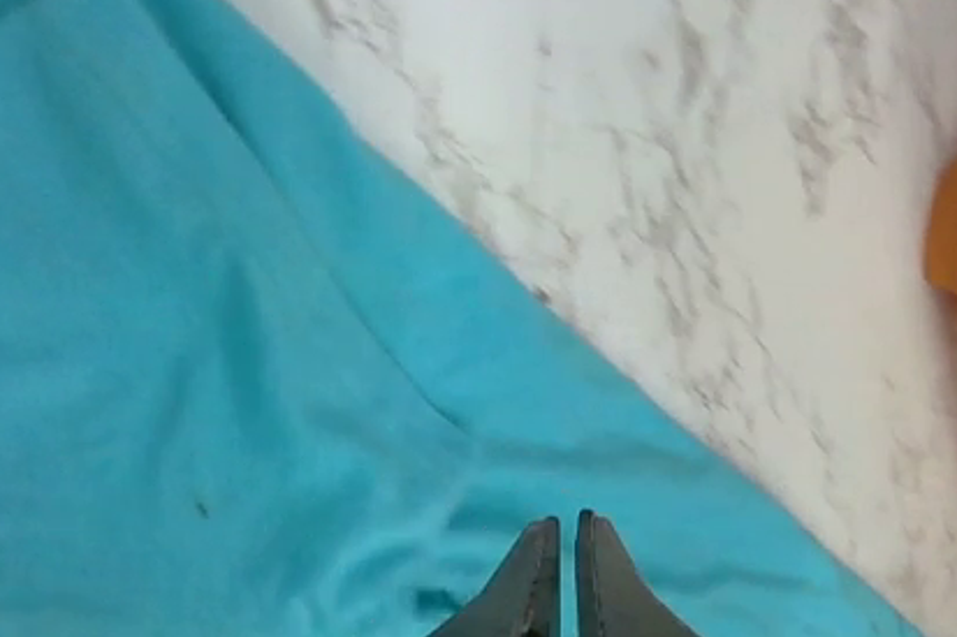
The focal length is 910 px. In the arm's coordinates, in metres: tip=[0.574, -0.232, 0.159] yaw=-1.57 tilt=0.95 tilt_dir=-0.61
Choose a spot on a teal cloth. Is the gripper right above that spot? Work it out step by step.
Teal cloth: pixel (193, 413)
Spot straight below the gripper: (269, 437)
Error right in the picture ≈ -0.019 m
Error up in the picture ≈ 0.008 m
Picture right, in the arm's axes = (cos(yaw), sin(yaw)) = (cos(-1.57), sin(-1.57)) = (0.001, -1.000)
Picture up, in the arm's axes = (-sin(yaw), cos(yaw)) = (1.000, 0.001)
Move = error right × picture right + error up × picture up = -0.019 × (0.001, -1.000) + 0.008 × (1.000, 0.001) = (0.008, 0.019) m
New position = tip + move = (0.574, -0.232) + (0.008, 0.019) = (0.582, -0.213) m
Distance to move = √(0.008² + 0.019²) = 0.021 m
Lined up (within 0.02 m)? 0.021 ≥ 0.02, so no
